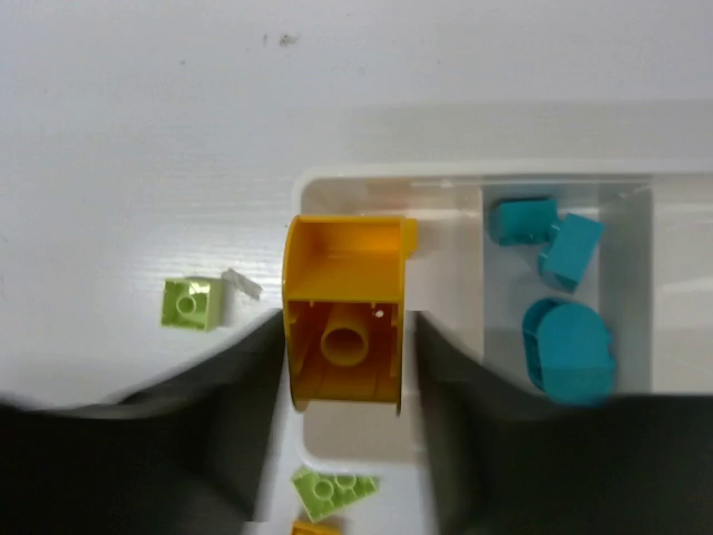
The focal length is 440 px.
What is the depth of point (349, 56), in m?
0.291
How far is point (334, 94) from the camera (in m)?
0.292
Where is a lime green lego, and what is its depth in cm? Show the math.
Position in the image: (192, 300)
Endpoints: (163, 301), (221, 305)
Size in the image = √((221 − 163)² + (305 − 301)²) = 58 px
Physical size ≈ 3.6 cm
Distance from the camera = focal length × physical size ÷ size in the image = 440 × 3.6 ÷ 58 = 27.3 cm
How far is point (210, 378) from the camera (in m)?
0.087
